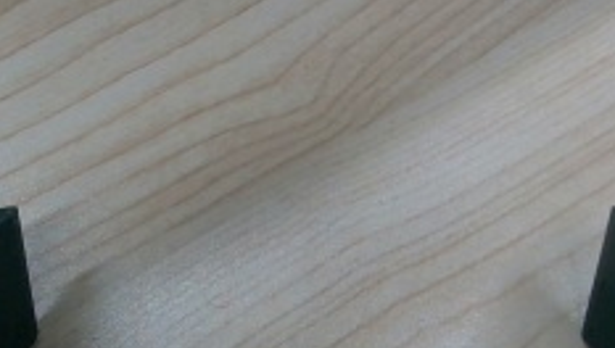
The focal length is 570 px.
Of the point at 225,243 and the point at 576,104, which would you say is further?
the point at 576,104

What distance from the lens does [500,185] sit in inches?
4.88

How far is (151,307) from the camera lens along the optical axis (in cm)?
10.4

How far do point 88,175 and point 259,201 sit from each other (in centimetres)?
3.6

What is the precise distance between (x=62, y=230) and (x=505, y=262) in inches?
3.46

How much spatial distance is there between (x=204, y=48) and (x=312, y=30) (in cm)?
2.6

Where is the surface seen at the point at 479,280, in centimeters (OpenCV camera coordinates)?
(3.3, 2.1, 11.3)

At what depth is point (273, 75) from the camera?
133mm

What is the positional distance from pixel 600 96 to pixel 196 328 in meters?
0.105

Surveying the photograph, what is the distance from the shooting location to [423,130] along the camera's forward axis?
0.424ft

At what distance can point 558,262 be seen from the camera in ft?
0.382

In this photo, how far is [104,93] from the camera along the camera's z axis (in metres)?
0.126

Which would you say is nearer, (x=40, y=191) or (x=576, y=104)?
(x=40, y=191)

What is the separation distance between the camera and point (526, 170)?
0.415 feet

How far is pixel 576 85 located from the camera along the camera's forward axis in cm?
14.0

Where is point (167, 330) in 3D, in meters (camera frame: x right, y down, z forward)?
(-0.026, 0.029, 0.102)

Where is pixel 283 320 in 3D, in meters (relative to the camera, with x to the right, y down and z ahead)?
(-0.005, 0.027, 0.105)

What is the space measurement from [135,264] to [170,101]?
39 millimetres

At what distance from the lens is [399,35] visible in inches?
5.58
